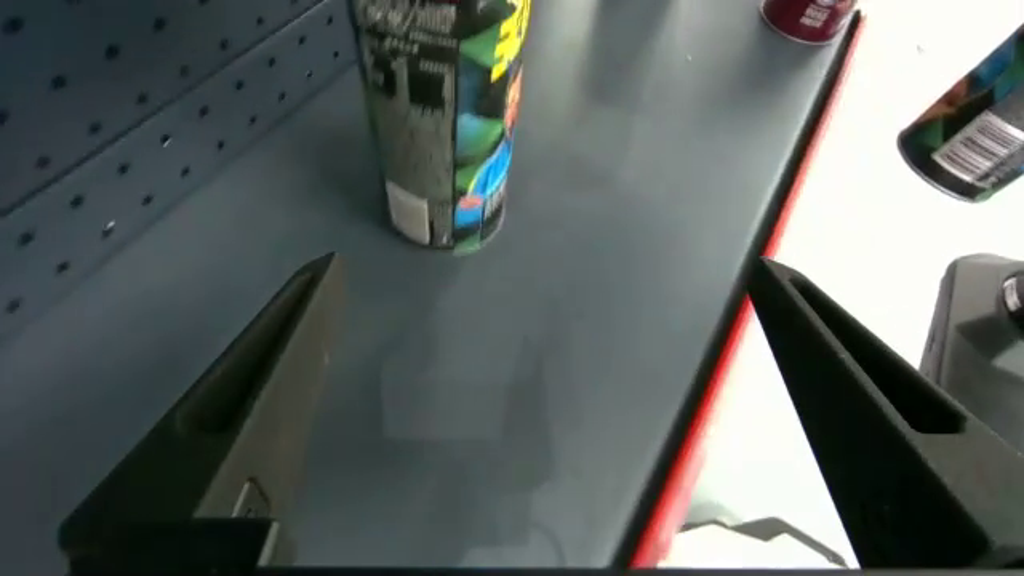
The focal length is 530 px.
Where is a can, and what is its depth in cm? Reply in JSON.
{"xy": [439, 45], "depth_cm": 18.5}
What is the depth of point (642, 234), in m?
0.309
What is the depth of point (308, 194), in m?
0.301
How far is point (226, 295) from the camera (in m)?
0.265
